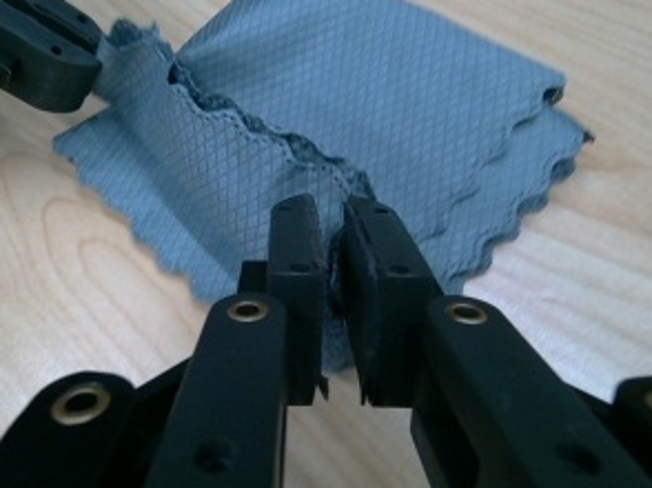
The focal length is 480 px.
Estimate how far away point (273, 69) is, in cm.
15.3
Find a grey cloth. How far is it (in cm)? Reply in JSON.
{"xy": [333, 96], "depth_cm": 14.6}
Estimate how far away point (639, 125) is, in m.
0.147
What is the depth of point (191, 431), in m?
0.049
